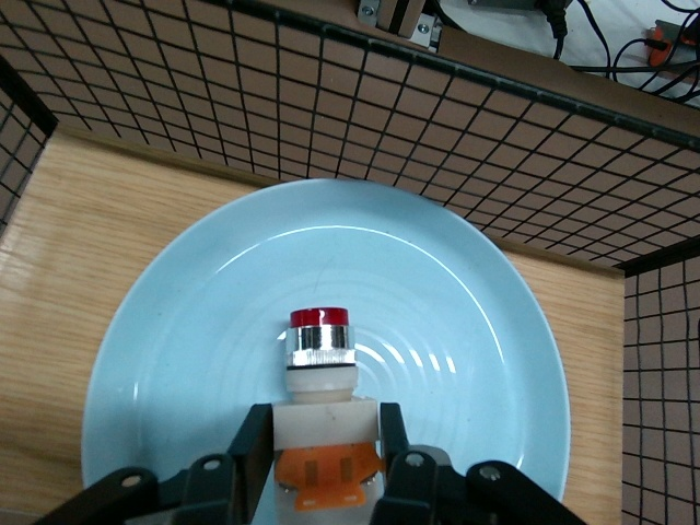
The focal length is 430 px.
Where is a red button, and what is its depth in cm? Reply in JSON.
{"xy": [312, 316], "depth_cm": 16.1}
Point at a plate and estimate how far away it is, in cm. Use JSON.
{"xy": [455, 341], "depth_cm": 18.8}
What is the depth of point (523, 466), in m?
0.18
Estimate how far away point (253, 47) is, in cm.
39.9
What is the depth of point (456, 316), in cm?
19.1
